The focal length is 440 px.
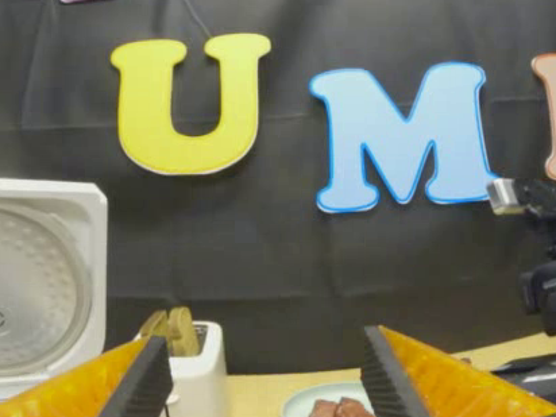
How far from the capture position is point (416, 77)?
2.735 feet

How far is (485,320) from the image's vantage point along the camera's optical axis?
0.842 meters

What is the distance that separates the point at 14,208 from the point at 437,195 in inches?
29.05

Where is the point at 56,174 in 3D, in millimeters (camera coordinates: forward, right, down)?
(834, -475, -70)

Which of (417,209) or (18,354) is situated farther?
(417,209)

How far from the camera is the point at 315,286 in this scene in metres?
0.846

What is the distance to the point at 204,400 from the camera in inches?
20.40

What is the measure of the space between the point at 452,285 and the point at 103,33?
100.0 centimetres

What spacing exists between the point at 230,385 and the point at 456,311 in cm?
49.4

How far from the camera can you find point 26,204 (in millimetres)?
351

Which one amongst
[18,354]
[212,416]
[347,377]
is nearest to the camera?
[18,354]

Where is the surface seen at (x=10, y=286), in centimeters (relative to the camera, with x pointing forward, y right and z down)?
(35.7, -25.7, 9.6)

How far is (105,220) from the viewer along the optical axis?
0.415 m

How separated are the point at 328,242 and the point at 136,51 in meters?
0.615

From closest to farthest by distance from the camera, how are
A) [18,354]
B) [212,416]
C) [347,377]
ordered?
[18,354], [212,416], [347,377]

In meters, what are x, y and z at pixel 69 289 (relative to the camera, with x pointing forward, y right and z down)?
(0.406, -0.214, 0.102)

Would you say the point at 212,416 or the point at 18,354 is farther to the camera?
the point at 212,416

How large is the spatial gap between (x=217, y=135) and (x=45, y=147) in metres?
0.389

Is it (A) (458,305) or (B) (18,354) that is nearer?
(B) (18,354)

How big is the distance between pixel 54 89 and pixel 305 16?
1.955 ft

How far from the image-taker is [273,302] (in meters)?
0.848

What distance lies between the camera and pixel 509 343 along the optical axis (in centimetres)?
82.4

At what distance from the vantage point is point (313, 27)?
33.30 inches
